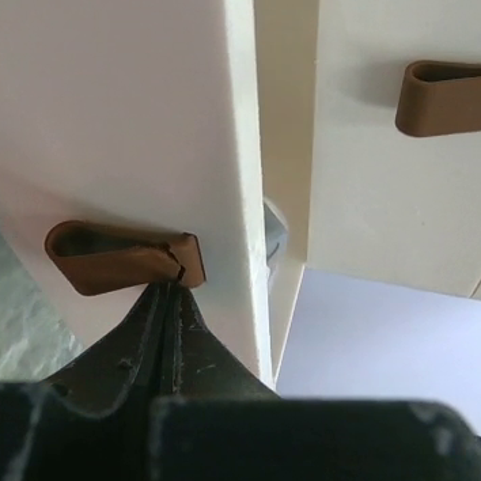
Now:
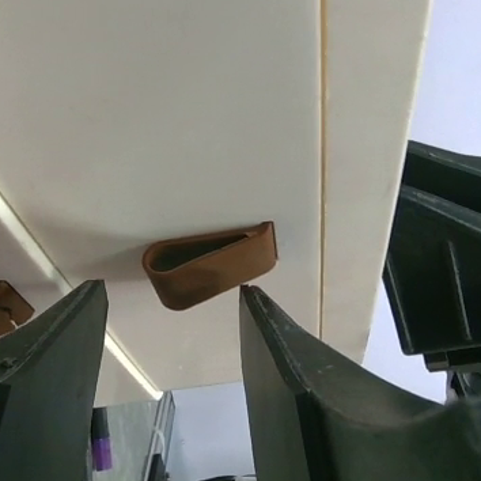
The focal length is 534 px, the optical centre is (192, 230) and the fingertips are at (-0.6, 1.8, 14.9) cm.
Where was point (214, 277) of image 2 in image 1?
[464, 108]
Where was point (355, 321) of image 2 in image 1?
out of view
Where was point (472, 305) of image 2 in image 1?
out of view
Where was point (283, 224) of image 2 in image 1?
out of view
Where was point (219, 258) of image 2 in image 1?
[480, 87]
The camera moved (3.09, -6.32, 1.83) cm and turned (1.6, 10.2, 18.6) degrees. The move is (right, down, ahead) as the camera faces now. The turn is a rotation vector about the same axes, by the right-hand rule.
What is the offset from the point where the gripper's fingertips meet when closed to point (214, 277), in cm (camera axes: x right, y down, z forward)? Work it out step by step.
In image 1: (464, 108)
Lens distortion: small
Without the rotation = (464, 108) rotated by (-1.6, -10.2, -18.6) degrees = (307, 71)
Disparity in y = 71 − 277 = -206 px
Pixels from centre = 71 − 230 = -159 px
Depth = (focal length × move down − pixels from centre × move ahead) / disparity = (534 × (-6.32) − (-159) × 1.83) / (-206) = (-3374.88 − (-290.97)) / (-206) = -3083.91 / (-206) = 15.0 cm
Right of the camera = (x − centre x) × depth / focal length = (214 − 192) × 15.0 / 534 = 0.6 cm
Down from the camera = (y − centre y) × depth / focal length = (277 − 230) × 15.0 / 534 = 1.3 cm
From the fingertips = (right, down, depth) − fingertips = (0.6, 1.3, 15.0) − (-0.6, 1.8, 14.9) = (1.2, -0.5, 0.1) cm
Would the fingertips close on that exact spot? yes
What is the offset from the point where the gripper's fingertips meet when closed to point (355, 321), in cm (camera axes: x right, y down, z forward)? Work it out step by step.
In image 1: out of view, so can't triangulate
Depth ≈ 19.3 cm
Right of the camera = (x − centre x) × depth / focal length = (355 − 192) × 19.3 / 534 = 5.9 cm
Down from the camera = (y − centre y) × depth / focal length = (321 − 230) × 19.3 / 534 = 3.3 cm
From the fingertips = (right, down, depth) − fingertips = (5.9, 3.3, 19.3) − (-0.6, 1.8, 14.9) = (6.5, 1.5, 4.4) cm
Would the fingertips close on that exact spot? no
